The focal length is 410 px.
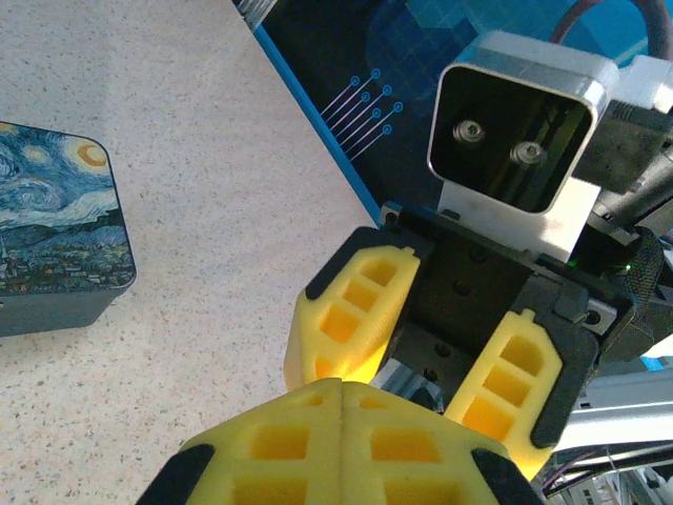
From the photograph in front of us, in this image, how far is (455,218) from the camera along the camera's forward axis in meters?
0.165

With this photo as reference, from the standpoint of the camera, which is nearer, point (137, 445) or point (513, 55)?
point (513, 55)

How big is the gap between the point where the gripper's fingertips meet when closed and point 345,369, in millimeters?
21

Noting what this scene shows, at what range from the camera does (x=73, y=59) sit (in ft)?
1.438

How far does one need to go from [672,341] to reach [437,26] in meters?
0.592

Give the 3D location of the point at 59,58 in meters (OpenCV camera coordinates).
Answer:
(-0.292, -0.204, 0.427)

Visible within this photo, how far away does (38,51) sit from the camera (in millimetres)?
413

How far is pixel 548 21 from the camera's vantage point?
58.2cm

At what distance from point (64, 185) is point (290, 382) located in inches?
9.82

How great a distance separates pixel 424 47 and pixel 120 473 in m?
0.702

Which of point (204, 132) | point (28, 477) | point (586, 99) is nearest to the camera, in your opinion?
point (586, 99)

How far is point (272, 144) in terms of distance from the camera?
626 millimetres

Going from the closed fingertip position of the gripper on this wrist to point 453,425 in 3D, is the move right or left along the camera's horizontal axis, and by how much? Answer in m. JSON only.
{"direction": "right", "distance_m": 0.019}

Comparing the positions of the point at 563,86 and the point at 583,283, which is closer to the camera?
the point at 563,86

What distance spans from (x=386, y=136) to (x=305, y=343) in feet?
2.240

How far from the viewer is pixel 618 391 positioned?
0.365m

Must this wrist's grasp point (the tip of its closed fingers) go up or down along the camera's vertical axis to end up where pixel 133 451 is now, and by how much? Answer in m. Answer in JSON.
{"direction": "down", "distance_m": 0.113}

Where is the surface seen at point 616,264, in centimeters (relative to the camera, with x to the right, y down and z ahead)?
(14.2, 0.6, 20.5)

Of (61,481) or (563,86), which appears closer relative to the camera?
(563,86)

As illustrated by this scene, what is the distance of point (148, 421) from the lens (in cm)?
31.6

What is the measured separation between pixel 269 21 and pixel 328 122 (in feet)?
0.799

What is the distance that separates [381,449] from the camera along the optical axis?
0.231ft

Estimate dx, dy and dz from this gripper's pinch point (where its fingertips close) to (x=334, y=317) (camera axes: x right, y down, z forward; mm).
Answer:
(-2, -14, 32)

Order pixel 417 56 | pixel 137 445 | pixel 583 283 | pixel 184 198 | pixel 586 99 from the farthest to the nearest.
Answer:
pixel 417 56 > pixel 184 198 > pixel 137 445 > pixel 583 283 > pixel 586 99

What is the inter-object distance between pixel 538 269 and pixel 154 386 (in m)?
0.309

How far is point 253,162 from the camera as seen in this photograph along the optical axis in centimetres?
57.2

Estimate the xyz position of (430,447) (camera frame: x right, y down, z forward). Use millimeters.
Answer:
(16, 32, 67)
